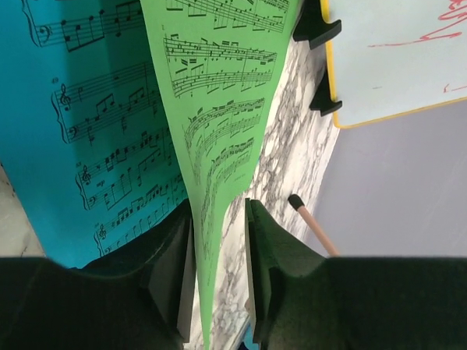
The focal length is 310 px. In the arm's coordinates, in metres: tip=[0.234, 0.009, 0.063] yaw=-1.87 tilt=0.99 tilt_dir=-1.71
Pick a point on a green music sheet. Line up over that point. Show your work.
Green music sheet: pixel (221, 30)
Going straight down, the gripper lands at: (142, 163)
Error right in the image ≈ 0.069 m
Error up in the image ≈ 0.056 m
Image right, in the arm's axes = (cos(yaw), sin(yaw)) = (cos(-1.87), sin(-1.87)) = (-0.295, -0.956)
Image up, in the arm's axes = (-sin(yaw), cos(yaw)) = (0.956, -0.295)
Move = error right · image right + error up · image up = 0.069 · (-0.295, -0.956) + 0.056 · (0.956, -0.295) = (0.033, -0.082) m
Goal = tip + move = (0.234, 0.009) + (0.033, -0.082) = (0.267, -0.073) m
Length of the move = √(0.033² + (-0.082)²) = 0.088 m
Lined up before the move (within 0.02 m)? 0.088 ≥ 0.02, so no
